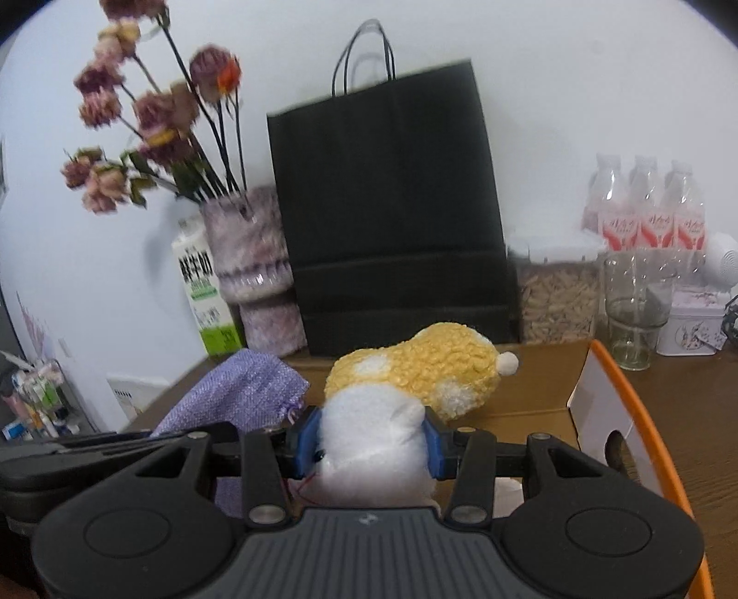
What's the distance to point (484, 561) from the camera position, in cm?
4.3
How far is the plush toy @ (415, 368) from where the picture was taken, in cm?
15.9
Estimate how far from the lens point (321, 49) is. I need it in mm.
371
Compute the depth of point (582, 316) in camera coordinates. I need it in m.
0.336
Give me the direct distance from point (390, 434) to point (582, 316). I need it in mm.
326
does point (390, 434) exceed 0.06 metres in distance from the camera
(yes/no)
Yes
